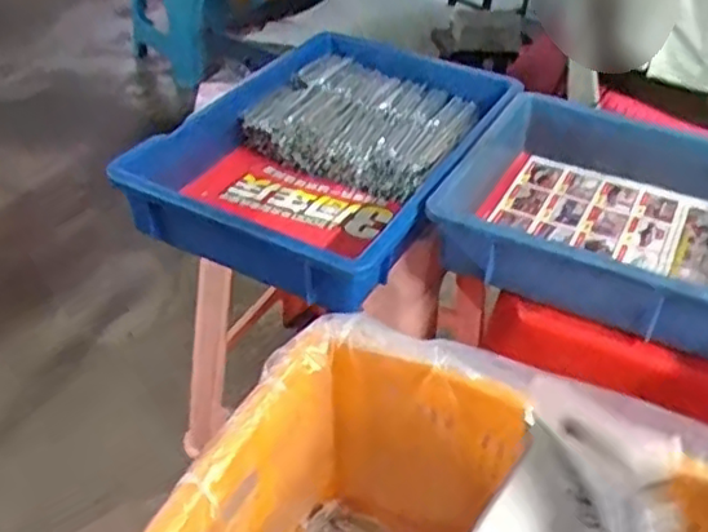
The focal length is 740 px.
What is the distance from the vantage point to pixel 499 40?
1766mm

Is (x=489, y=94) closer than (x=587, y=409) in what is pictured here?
No

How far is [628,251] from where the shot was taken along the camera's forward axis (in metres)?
0.75

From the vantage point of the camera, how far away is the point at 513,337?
0.70m

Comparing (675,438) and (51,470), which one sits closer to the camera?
(675,438)

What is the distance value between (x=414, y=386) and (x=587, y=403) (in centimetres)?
12.6

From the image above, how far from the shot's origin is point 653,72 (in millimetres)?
1014

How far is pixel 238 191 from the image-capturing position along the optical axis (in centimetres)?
79.5

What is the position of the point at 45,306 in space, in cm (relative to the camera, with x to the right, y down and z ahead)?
(-54.3, 7.2, 130.9)

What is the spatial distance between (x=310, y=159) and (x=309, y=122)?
0.143ft

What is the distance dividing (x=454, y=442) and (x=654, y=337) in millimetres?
208

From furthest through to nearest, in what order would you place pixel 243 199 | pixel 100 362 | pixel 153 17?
1. pixel 153 17
2. pixel 100 362
3. pixel 243 199

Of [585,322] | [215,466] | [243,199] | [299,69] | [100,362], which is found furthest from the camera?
[100,362]

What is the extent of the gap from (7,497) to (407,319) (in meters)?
0.81

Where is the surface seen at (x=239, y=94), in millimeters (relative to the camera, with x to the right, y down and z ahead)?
(-126, -189, 821)

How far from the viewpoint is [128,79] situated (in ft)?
6.32

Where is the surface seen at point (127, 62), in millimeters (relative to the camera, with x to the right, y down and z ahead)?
(-579, -520, 1897)

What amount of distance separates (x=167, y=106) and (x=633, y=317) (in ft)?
5.10

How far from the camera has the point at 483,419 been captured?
1.820 ft

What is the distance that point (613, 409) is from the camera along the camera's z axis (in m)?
0.53

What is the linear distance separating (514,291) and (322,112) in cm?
31.2

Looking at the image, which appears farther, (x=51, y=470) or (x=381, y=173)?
(x=51, y=470)

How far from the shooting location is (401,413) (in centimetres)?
57.0
